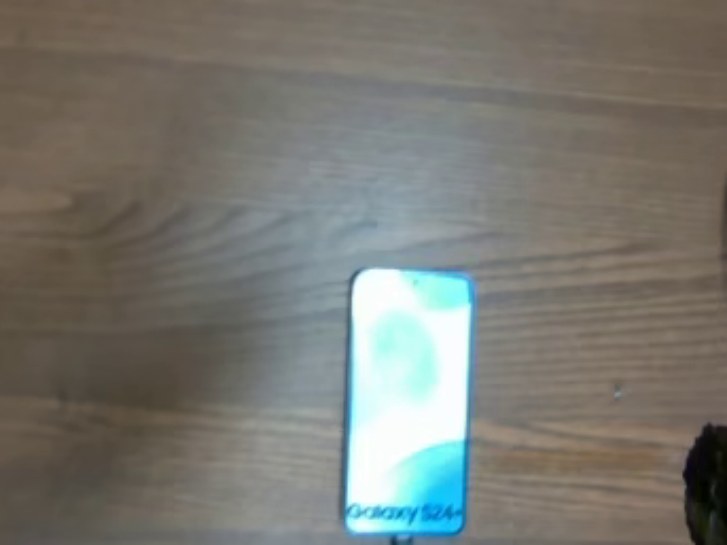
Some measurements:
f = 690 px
- Does the phone fit in 0.04 m of space side to side?
- nope
- What does the phone measure lengthwise, in m?
- approx. 0.158 m
